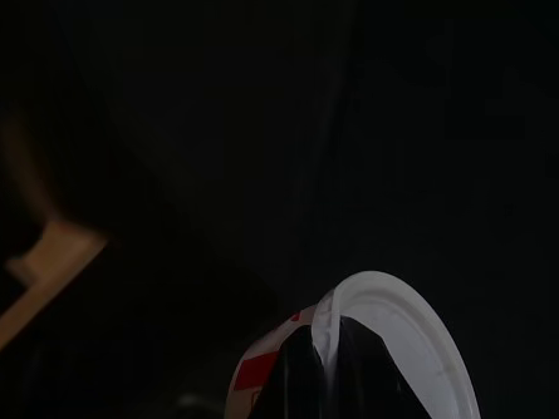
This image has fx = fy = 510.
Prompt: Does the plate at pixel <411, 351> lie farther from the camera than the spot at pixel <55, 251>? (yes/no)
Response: No.

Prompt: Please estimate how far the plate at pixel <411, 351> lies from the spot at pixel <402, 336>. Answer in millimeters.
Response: Approx. 6 mm.

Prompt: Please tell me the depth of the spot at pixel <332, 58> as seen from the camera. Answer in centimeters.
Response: Approx. 58.2 cm.

